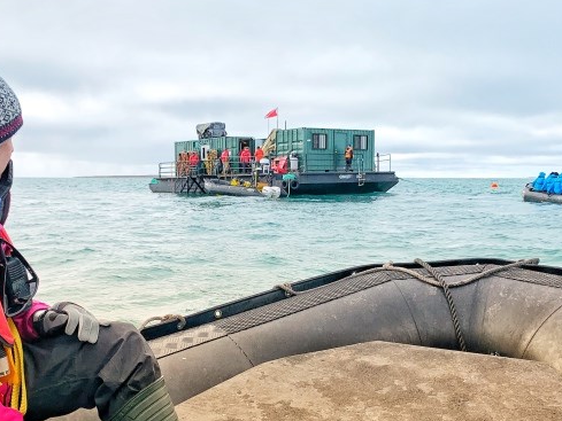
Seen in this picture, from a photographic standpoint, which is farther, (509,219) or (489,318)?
(509,219)

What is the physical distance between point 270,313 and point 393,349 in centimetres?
67

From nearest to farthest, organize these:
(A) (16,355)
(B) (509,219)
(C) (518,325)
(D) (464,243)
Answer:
(A) (16,355)
(C) (518,325)
(D) (464,243)
(B) (509,219)

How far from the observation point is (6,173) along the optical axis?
174 cm

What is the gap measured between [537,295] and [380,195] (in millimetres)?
45788

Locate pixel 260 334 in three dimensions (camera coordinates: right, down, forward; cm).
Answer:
(-10, 60, 302)

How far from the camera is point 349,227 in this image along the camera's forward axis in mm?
23597

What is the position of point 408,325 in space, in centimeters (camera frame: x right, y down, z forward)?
(72, 66, 364)

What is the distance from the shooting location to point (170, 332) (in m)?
2.93

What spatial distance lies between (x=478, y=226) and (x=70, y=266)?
1774 cm

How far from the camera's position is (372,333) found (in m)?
3.48

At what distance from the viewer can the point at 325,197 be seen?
40.7 metres

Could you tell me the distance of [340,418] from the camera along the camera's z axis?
2108 mm

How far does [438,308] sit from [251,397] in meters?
1.85

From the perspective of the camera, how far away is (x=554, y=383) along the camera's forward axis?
8.41 ft

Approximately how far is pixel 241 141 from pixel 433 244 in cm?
2681

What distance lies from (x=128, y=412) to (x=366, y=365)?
4.25 feet

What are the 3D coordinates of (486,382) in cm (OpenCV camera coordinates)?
(81, 68, 254)

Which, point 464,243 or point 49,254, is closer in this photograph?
point 49,254

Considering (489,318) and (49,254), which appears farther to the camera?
(49,254)

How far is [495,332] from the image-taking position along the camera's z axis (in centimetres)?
369

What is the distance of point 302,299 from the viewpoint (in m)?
3.55

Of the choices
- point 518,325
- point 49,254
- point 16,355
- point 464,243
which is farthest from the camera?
point 464,243
